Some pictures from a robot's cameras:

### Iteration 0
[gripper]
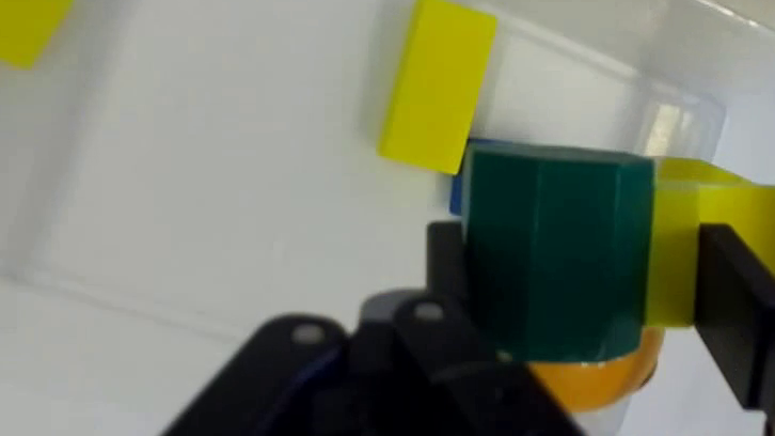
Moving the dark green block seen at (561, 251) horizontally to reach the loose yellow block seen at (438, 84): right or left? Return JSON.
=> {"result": "left"}

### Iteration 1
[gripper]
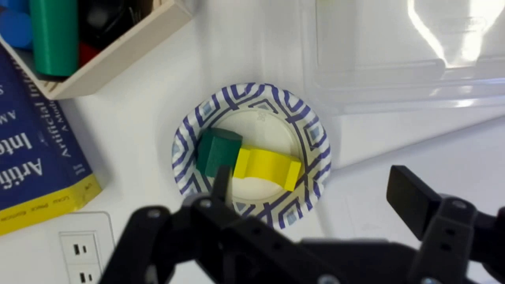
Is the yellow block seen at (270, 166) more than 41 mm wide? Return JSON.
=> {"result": false}
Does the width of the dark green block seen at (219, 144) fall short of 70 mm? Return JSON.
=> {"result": true}
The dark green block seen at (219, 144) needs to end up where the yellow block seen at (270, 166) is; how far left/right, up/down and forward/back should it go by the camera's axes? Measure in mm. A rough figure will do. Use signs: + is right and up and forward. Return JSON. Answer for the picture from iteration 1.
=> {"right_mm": 48, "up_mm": -21, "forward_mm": 16}
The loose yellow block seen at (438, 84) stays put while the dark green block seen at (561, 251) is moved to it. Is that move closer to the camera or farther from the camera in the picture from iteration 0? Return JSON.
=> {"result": "farther"}
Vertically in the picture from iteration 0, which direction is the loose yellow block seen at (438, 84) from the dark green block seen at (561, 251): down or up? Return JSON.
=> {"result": "up"}
